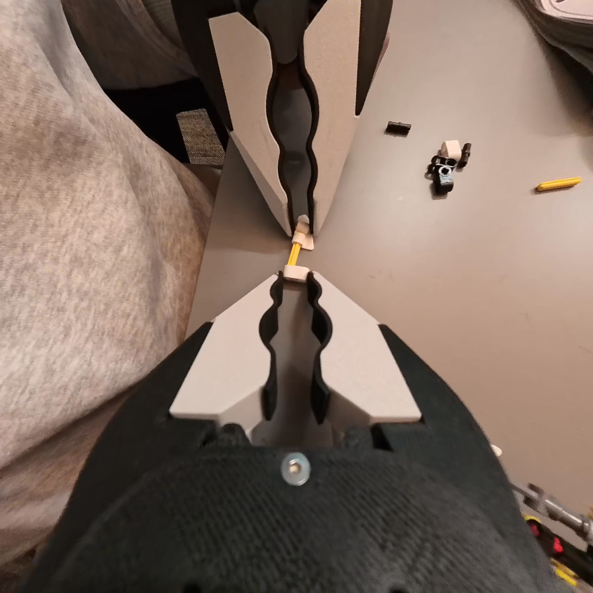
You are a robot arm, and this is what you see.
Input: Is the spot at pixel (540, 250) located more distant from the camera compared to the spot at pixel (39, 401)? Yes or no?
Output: Yes.
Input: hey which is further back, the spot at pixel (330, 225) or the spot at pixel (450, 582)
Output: spot at pixel (330, 225)
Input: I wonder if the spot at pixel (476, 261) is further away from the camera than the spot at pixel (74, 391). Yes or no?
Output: Yes.
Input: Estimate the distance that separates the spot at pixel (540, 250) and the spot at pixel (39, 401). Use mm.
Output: 273
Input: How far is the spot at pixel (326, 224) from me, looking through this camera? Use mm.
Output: 165
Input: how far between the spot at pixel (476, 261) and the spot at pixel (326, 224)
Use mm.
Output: 94
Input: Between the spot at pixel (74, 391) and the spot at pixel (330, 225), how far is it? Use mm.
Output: 163
